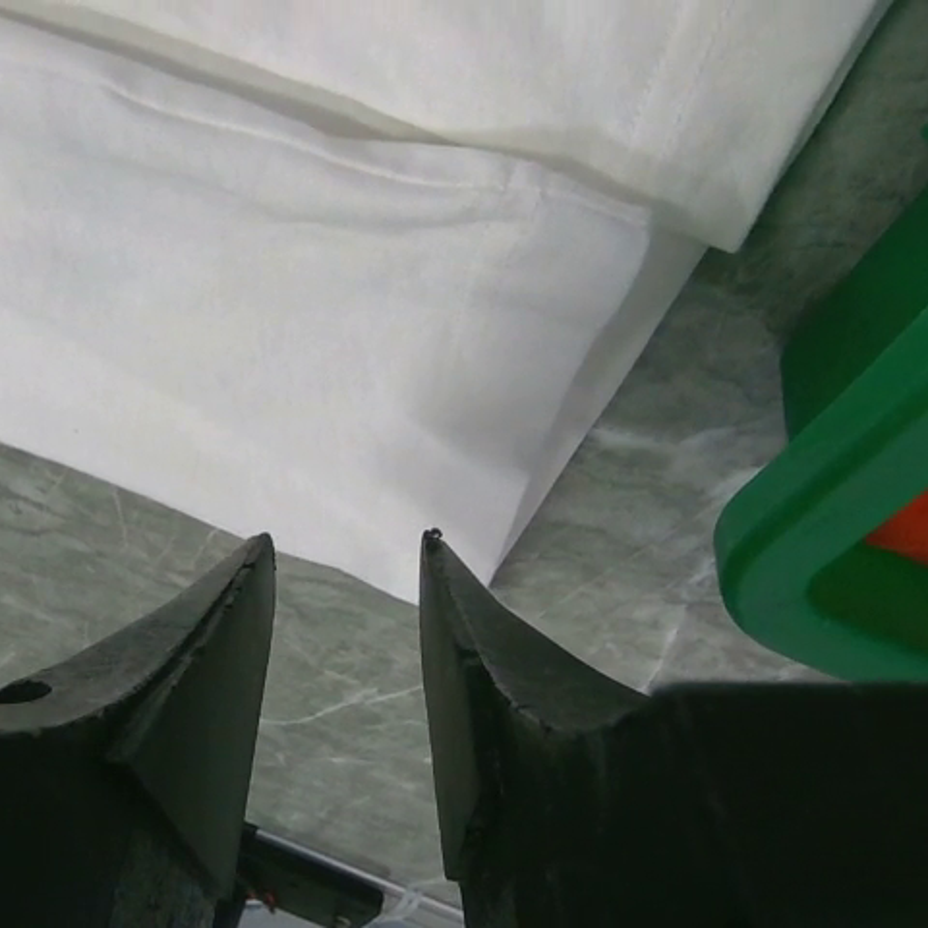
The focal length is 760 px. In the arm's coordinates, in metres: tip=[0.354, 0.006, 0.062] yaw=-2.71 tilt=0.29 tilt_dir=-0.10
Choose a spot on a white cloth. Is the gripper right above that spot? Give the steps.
White cloth: at (22, 236)
Going straight down, the gripper lands at: (402, 405)
Offset right in the picture ≈ -0.093 m
Offset up in the picture ≈ 0.034 m
Picture right, in the arm's axes = (cos(yaw), sin(yaw)) = (cos(-2.71), sin(-2.71)) = (-0.908, -0.418)
Picture up, in the arm's axes = (-sin(yaw), cos(yaw)) = (0.418, -0.908)
Move = offset right × picture right + offset up × picture up = -0.093 × (-0.908, -0.418) + 0.034 × (0.418, -0.908) = (0.099, 0.008) m
New position = tip + move = (0.354, 0.006) + (0.099, 0.008) = (0.453, 0.014) m
Length of the move = √(0.099² + 0.008²) = 0.099 m
Lined up (within 0.02 m)? 0.099 ≥ 0.02, so no
